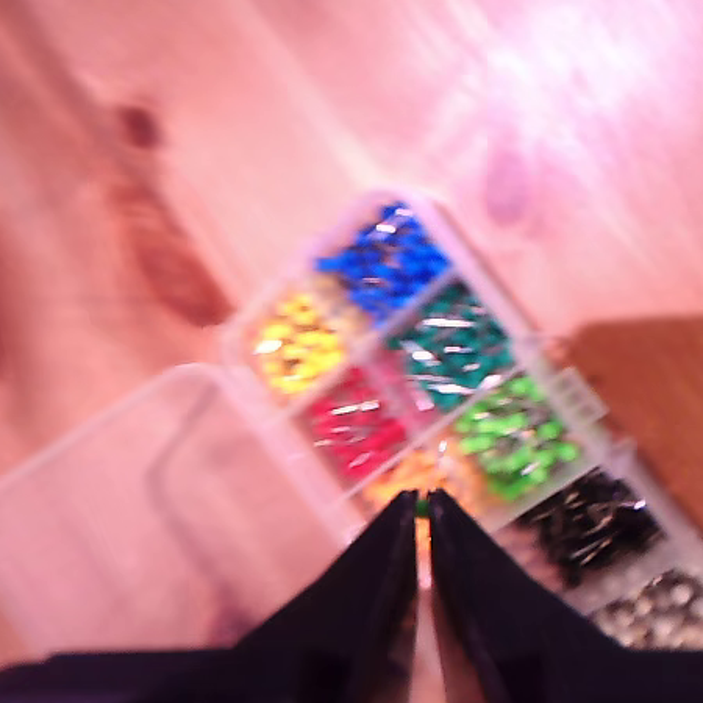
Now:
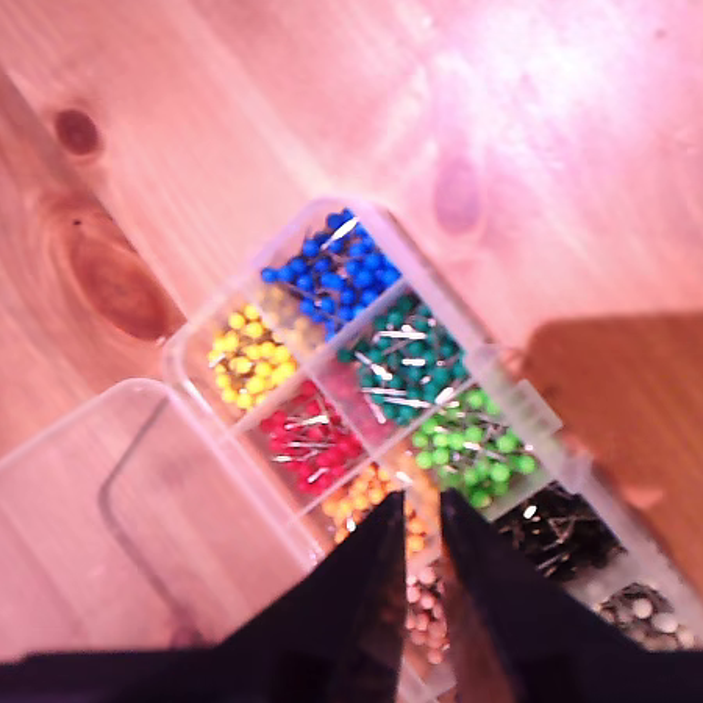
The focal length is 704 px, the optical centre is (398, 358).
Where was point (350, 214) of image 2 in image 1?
[401, 206]
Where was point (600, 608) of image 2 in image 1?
[640, 593]
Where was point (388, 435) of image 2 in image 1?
[432, 420]
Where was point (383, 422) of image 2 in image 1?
[428, 408]
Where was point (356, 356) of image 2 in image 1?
[402, 344]
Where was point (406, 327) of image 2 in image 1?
[453, 315]
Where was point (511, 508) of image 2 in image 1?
[551, 494]
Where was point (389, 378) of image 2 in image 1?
[435, 365]
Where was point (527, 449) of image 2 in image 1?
[568, 436]
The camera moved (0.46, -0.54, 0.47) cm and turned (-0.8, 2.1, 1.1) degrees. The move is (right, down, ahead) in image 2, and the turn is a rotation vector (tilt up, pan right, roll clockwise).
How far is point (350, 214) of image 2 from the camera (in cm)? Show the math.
In image 1: (401, 206)
Lens distortion: small
Corrected for the turn = (401, 206) rotated by (0.8, -2.1, -1.1) degrees = (372, 196)
Shift in x = 372 - 350 = 22 px
Pixels from centre = 372 - 398 = -26 px
Depth = (focal length * move right - pixels from centre * move ahead) / shift = (704 * 0.46 - (-26) * 0.47) / 22 = (323.84 - (-12.22)) / 22 = 336.06 / 22 = 15.3 cm
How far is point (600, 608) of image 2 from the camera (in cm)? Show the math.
In image 1: (640, 593)
Lens distortion: small
Corrected for the turn = (640, 593) rotated by (0.8, -2.1, -1.1) degrees = (615, 575)
Shift in y = 575 - 608 = -33 px
Pixels from centre = 575 - 358 = 217 px
Depth = (focal length * move down - pixels from centre * move ahead) / shift = (704 * (-0.54) - 217 * 0.47) / (-33) = (-380.16 - 101.99) / (-33) = -482.15 / (-33) = 14.6 cm
